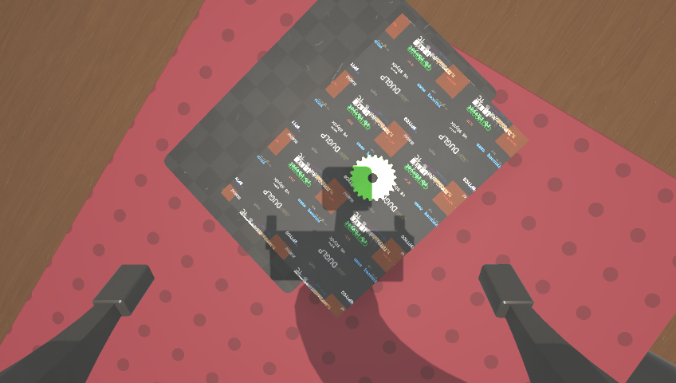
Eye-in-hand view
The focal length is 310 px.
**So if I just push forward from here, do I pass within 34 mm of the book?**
No.

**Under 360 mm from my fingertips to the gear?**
Yes.

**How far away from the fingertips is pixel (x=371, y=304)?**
256 mm.

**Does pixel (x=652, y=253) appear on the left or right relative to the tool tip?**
Right.

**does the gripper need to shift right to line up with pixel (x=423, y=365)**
Yes.

